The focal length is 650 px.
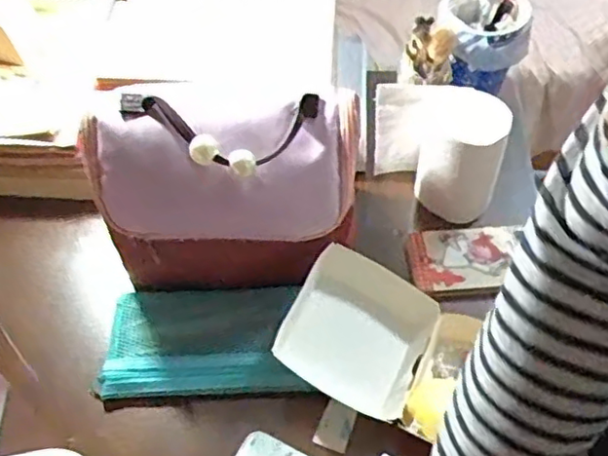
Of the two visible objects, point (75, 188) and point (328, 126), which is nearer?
point (328, 126)

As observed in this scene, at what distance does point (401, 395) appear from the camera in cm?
55.4

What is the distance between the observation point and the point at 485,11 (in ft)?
2.271

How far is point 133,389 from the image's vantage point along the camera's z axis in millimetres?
581

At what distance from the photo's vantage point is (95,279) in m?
0.753

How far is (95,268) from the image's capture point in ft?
2.454

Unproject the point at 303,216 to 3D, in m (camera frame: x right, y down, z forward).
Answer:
(0.000, -0.010, 0.566)

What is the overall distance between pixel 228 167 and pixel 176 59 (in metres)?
0.470

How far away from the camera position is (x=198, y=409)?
0.585 m

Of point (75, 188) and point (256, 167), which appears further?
point (75, 188)

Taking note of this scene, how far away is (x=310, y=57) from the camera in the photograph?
3.335ft

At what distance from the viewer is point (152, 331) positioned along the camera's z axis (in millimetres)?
609

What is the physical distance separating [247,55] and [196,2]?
147 millimetres

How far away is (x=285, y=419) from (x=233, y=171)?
8.86 inches

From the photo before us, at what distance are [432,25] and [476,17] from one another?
0.076 meters

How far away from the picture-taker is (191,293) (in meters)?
0.645

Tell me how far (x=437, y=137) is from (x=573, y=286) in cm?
42.8

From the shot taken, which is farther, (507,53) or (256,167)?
(507,53)

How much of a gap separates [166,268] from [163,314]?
0.044 m

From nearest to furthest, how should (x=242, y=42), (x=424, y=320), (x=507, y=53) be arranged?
(x=424, y=320)
(x=507, y=53)
(x=242, y=42)

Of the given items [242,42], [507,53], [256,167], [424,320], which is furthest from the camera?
[242,42]

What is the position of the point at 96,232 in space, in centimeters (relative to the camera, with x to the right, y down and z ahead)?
(-23.2, 0.5, 72.6)

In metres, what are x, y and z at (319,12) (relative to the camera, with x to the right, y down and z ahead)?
(0.021, -0.306, 0.920)
